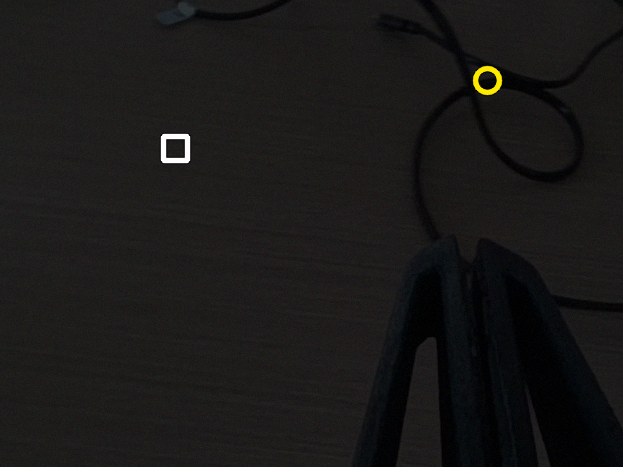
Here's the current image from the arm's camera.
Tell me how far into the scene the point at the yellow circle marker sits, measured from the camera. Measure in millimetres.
approximately 386 millimeters
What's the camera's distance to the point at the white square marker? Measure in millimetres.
approximately 354 millimeters
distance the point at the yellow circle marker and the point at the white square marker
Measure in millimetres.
approximately 142 millimeters
